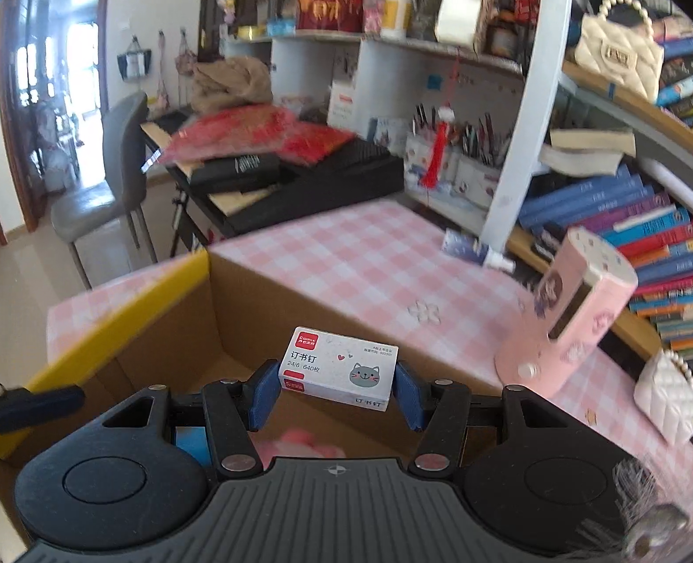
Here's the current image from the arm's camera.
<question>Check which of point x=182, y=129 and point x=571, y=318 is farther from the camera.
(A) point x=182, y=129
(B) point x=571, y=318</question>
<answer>(A)</answer>
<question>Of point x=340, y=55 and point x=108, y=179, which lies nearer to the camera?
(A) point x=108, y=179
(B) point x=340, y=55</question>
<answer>(B)</answer>
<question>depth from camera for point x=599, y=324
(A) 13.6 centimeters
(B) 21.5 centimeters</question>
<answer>(B)</answer>
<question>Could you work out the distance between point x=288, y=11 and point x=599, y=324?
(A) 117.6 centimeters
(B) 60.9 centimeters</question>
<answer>(A)</answer>
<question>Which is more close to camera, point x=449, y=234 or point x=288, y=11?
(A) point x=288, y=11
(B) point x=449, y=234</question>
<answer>(B)</answer>
